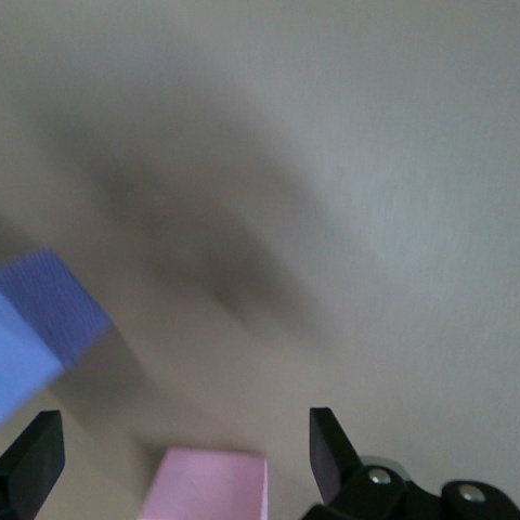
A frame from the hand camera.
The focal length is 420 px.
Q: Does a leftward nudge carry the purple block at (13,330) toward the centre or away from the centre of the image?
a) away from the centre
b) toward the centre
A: a
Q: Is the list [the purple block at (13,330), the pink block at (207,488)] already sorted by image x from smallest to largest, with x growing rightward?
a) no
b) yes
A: b
